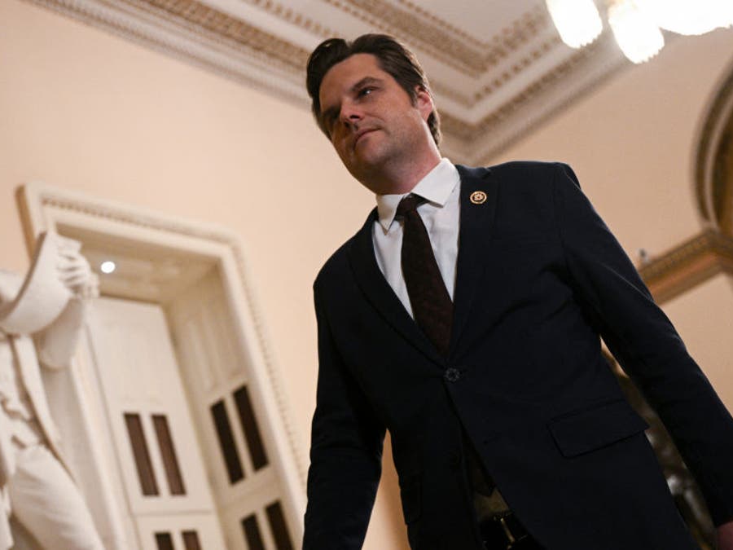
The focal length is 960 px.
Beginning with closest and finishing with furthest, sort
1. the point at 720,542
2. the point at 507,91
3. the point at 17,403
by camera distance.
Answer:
1. the point at 720,542
2. the point at 17,403
3. the point at 507,91

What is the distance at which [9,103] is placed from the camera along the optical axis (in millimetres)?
4864

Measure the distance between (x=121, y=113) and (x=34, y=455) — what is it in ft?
8.91

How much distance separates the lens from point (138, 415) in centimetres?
497

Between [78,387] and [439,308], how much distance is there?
281 centimetres

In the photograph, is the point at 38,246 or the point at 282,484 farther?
the point at 282,484

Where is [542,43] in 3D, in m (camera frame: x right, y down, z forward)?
(1.41, -1.86, 7.79)

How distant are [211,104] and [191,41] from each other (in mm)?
445

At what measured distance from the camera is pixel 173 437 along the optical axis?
16.8 ft

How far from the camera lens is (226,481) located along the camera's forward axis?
17.2 feet

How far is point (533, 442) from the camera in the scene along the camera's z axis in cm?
129

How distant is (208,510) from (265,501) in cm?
33

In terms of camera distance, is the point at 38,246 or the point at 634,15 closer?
the point at 38,246

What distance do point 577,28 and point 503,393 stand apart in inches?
167

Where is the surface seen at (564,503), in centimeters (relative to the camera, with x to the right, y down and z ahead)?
(26, 29, 124)

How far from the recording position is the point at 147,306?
5.49m

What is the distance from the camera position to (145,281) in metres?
5.36

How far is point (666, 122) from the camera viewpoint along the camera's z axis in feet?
24.0

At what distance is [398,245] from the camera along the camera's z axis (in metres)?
1.62

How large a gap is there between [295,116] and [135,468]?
9.84 feet

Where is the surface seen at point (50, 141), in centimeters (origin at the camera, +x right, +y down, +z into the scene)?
(-162, -69, 492)

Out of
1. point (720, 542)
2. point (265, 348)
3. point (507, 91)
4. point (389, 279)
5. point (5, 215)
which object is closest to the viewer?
point (720, 542)

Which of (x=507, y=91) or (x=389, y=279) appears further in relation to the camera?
(x=507, y=91)
